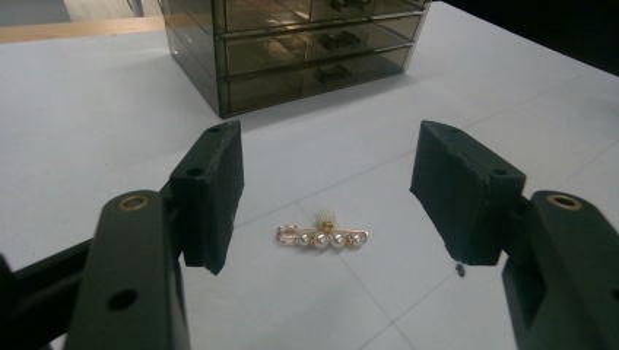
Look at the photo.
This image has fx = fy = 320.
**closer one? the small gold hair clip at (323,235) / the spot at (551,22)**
the small gold hair clip at (323,235)

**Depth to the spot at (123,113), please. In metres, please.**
0.254 metres

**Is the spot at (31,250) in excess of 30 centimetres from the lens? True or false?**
false

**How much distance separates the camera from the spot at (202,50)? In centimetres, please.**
24.5 centimetres

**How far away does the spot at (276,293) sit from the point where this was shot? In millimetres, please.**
166 millimetres

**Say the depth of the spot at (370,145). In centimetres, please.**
26.8 centimetres

